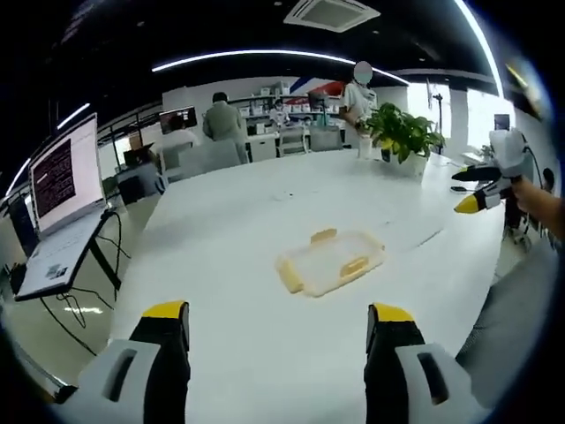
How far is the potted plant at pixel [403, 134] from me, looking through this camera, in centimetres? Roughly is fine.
59 cm
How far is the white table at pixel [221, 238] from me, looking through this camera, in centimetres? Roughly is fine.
42 cm
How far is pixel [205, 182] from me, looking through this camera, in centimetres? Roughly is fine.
87 cm
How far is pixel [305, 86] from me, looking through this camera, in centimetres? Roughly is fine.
501 cm
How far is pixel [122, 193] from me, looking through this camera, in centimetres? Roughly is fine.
337 cm
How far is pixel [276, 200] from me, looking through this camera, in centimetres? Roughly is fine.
57 cm
